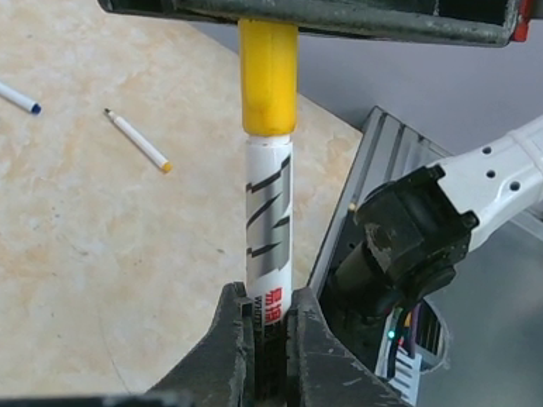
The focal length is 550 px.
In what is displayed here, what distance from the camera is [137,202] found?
0.487m

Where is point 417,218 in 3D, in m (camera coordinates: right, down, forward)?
(0.109, 0.012, 0.411)

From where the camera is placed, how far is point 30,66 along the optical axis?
530 millimetres

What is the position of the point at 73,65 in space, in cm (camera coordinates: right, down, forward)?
(-19.8, -13.8, 55.7)

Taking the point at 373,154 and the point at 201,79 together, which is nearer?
the point at 201,79

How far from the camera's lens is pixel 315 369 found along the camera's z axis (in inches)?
3.44

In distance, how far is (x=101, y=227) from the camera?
0.456 m

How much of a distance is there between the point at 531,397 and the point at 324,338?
531 mm

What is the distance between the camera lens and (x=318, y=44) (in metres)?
0.712

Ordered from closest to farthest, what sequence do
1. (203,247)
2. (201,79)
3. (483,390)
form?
(203,247) < (483,390) < (201,79)

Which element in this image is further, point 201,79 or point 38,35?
point 201,79

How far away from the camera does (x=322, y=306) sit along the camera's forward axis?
49.9 cm

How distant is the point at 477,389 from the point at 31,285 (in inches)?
16.14

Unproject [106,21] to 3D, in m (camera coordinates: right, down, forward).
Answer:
(-0.184, -0.201, 0.619)

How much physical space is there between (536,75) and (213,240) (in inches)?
17.41

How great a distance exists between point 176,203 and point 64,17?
25.6 cm

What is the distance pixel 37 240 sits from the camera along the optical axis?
16.70 inches

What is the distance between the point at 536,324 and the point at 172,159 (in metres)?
0.442

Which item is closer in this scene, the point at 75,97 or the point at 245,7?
the point at 245,7

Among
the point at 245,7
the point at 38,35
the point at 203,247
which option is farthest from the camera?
the point at 38,35

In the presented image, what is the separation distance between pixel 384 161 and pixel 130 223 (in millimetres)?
344

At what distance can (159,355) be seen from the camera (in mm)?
409

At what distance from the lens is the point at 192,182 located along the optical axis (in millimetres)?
528
